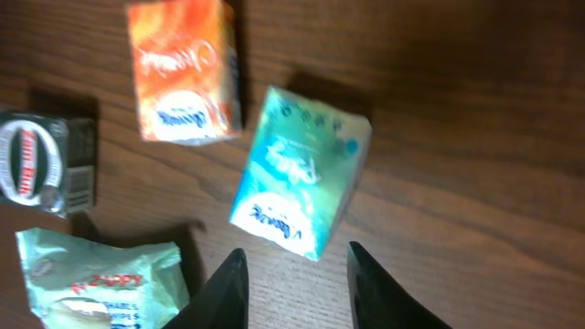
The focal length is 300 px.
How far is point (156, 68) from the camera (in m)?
0.154
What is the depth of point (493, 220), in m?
0.149
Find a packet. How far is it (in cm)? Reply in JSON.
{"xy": [312, 141], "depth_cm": 13.7}
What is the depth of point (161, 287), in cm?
16.9
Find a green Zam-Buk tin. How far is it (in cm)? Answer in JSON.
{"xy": [47, 143], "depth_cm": 18.4}
